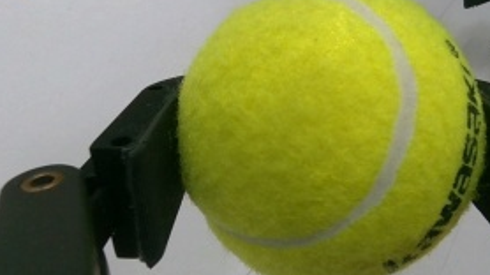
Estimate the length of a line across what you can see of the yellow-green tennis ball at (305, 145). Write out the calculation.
Real span: about 6.3 cm
Edge pixels: (196, 203), (463, 64)
Span in pixels = sqrt((463 - 196)^2 + (203 - 64)^2) = 301 px
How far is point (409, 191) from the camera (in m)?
0.070
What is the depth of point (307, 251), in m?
0.075
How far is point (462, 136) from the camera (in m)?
0.074
